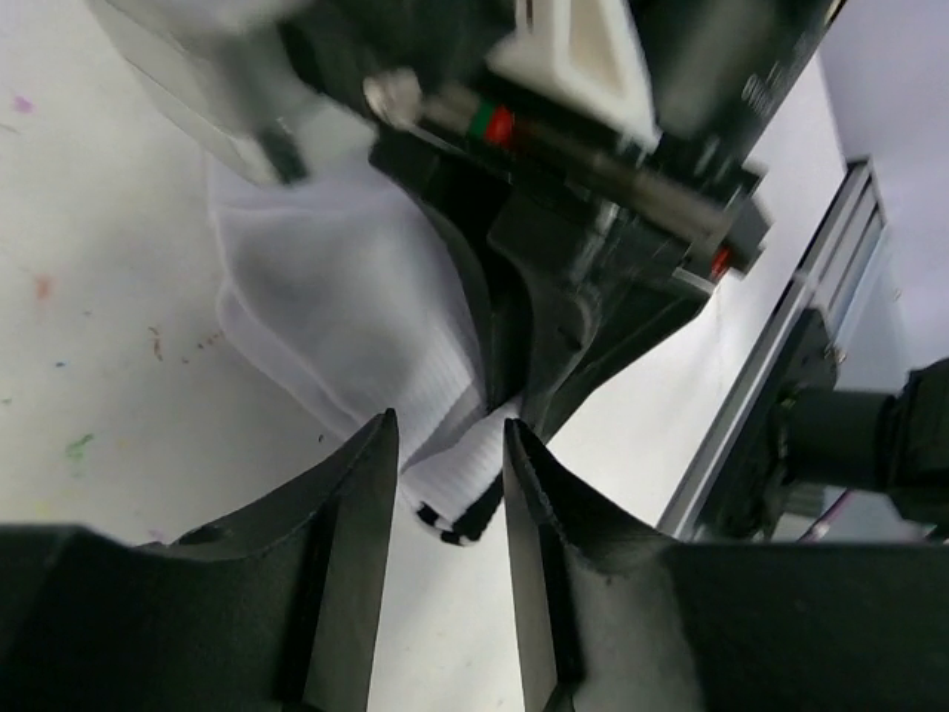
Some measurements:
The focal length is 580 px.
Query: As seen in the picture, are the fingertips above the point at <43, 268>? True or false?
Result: False.
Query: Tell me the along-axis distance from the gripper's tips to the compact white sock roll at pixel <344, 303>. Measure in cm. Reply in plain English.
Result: The compact white sock roll at pixel <344, 303> is 5.0 centimeters ahead.
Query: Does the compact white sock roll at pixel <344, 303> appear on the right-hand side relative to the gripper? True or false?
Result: False
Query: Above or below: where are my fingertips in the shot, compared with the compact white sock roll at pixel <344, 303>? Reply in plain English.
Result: The fingertips appear below the compact white sock roll at pixel <344, 303> in the shot.
